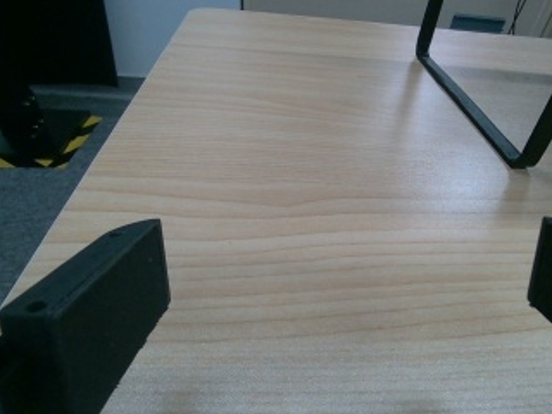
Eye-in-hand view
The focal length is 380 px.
| point column 7, row 233 observed depth | 48.6 inches |
| distant one of point column 418, row 140, point column 382, row 61 | Point column 382, row 61 |
| depth of point column 445, row 328 | 6.9 inches |
| closest between point column 271, row 35 and point column 318, row 266 | Point column 318, row 266 |
| straight-line distance point column 445, row 328 to point column 382, row 61 | 15.1 inches |
